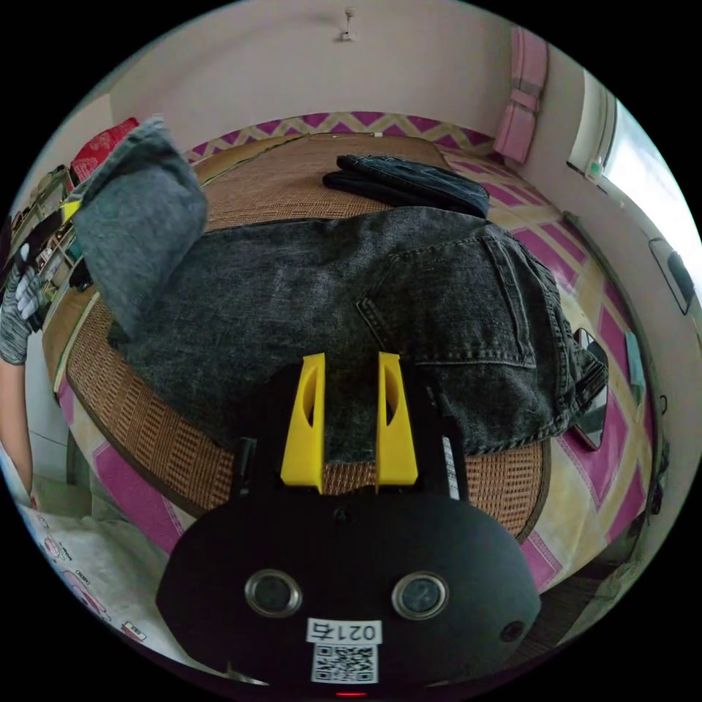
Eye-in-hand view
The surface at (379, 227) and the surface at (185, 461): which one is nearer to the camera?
The surface at (185, 461).
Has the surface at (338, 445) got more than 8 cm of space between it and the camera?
Yes.
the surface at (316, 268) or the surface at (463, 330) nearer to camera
The surface at (463, 330).
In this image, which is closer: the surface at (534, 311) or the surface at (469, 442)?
The surface at (469, 442).
